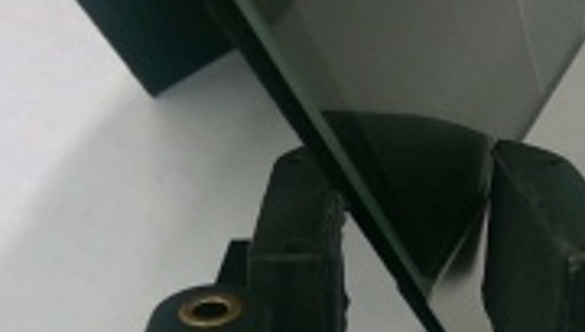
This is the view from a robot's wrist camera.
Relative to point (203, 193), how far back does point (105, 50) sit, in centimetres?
2.8 cm.
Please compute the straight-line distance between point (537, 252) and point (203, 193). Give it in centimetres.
8.7 cm.
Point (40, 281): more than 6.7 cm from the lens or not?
Yes.
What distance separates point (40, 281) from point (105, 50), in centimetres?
6.0 cm.
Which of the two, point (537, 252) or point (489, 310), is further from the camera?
Point (489, 310).
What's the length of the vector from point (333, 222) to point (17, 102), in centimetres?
11.8 cm.
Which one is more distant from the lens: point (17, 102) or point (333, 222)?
Point (17, 102).
